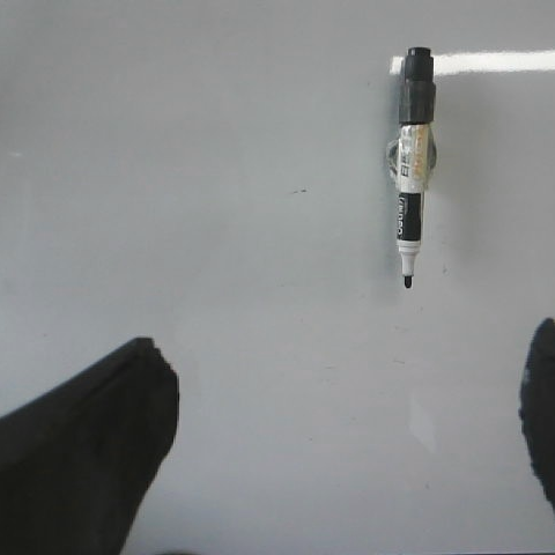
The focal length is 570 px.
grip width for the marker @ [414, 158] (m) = 0.020
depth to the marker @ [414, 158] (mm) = 317
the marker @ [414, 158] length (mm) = 134
